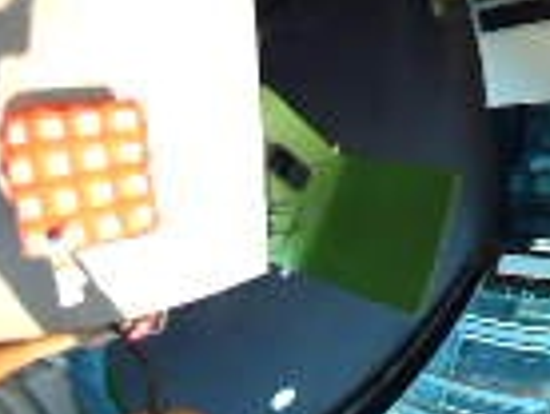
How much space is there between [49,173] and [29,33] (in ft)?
0.50

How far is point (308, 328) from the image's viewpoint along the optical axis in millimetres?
2049

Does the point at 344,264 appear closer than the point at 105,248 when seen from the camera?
No

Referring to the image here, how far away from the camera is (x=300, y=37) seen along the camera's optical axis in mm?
1386

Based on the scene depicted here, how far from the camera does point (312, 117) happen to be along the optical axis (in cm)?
151.9

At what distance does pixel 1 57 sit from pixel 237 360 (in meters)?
1.84

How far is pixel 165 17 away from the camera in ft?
0.89

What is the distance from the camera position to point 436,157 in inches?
106.67

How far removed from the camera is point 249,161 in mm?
391

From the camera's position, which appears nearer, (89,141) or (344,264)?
(89,141)

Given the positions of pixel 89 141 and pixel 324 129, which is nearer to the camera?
pixel 89 141

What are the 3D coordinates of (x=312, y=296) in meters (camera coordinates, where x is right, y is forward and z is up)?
(0.251, 1.998, -0.586)

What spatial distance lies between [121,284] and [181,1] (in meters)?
0.33

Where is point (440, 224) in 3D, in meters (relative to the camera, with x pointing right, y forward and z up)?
(0.436, 0.771, -0.065)

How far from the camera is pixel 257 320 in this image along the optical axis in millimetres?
1732

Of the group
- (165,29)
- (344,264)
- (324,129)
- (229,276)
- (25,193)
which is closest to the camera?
(25,193)

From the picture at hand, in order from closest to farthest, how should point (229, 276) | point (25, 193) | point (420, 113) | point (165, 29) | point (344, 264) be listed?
point (25, 193)
point (165, 29)
point (229, 276)
point (344, 264)
point (420, 113)

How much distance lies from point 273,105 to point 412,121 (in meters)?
1.96

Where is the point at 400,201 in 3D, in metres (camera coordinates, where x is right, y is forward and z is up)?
(0.352, 0.839, 0.005)

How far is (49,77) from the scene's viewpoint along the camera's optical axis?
0.693ft

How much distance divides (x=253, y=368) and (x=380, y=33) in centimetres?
235.1

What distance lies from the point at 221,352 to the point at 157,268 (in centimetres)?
149.4

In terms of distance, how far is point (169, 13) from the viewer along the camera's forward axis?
27.3 centimetres
